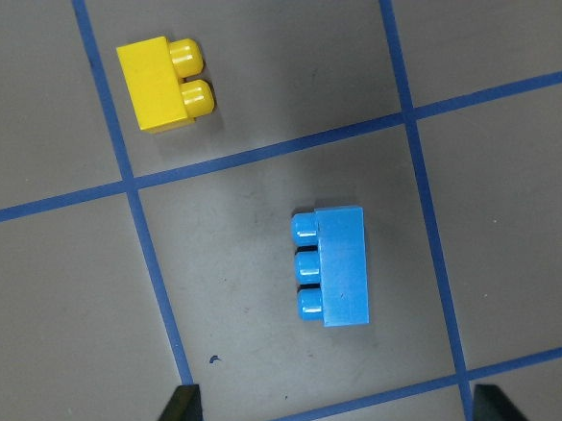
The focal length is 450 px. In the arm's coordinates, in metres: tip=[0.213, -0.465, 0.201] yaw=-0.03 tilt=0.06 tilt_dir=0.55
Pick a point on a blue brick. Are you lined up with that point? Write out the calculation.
Blue brick: pixel (335, 266)
Where the gripper would land: (310, 282)
Error right in the picture ≈ 0.020 m
Error up in the picture ≈ 0.015 m
Picture right, in the arm's axes = (cos(yaw), sin(yaw)) = (cos(-0.03), sin(-0.03)) = (1.000, -0.030)
Picture up, in the arm's axes = (-sin(yaw), cos(yaw)) = (0.030, 1.000)
Move = error right × picture right + error up × picture up = 0.020 × (1.000, -0.030) + 0.015 × (0.030, 1.000) = (0.020, 0.014) m
Goal = tip + move = (0.213, -0.465) + (0.020, 0.014) = (0.233, -0.451) m
Distance to move = √(0.020² + 0.014²) = 0.024 m
Lined up (within 0.02 m)? 0.024 ≥ 0.02, so no
